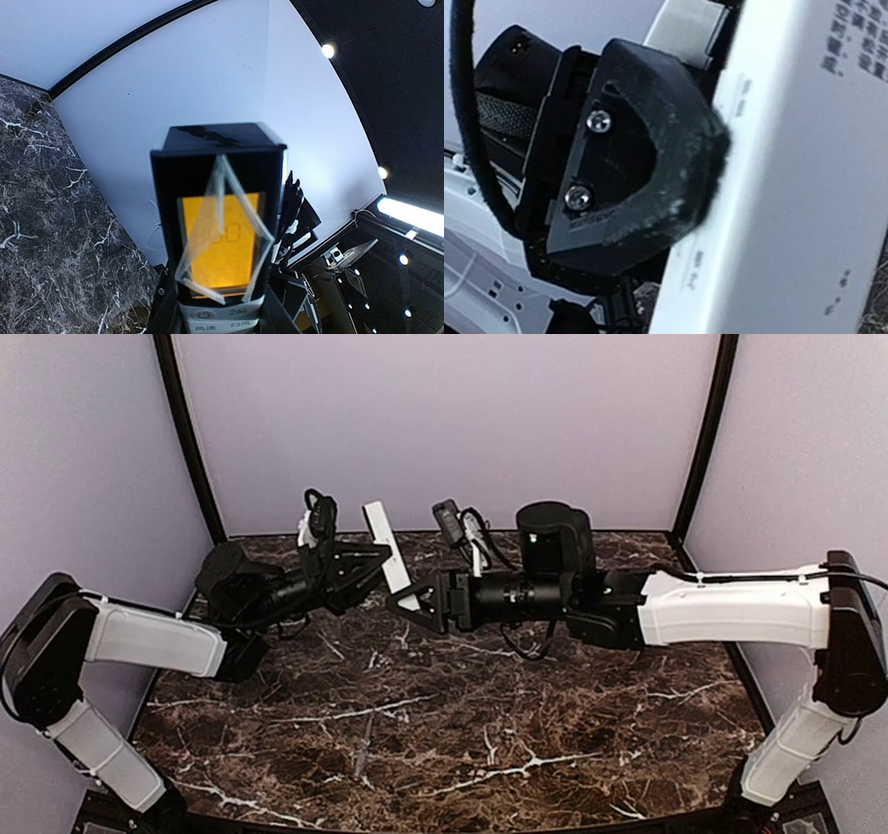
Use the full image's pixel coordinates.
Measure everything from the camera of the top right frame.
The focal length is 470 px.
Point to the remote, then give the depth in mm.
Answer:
[790, 226], 65 mm

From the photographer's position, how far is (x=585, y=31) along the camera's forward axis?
571mm

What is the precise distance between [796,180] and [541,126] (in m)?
0.106

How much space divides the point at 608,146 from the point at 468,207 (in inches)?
7.54

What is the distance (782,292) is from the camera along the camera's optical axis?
65mm

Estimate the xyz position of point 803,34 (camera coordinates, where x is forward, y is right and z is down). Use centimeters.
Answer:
(6.5, 1.9, -2.0)

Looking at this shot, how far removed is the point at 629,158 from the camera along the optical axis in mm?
128

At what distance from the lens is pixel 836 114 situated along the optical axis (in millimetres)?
67

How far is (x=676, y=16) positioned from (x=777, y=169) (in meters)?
0.115

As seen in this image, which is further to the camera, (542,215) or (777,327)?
(542,215)

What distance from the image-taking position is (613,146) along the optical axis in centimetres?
12.8

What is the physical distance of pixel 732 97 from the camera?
7.4 centimetres

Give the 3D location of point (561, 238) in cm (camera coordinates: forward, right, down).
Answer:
(12.2, -2.8, 1.9)

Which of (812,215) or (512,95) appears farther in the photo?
(512,95)

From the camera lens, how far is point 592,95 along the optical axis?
132 mm

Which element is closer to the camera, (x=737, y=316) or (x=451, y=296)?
(x=737, y=316)

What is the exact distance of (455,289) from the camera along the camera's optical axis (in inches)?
15.69

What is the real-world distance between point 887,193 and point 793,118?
0.021 meters
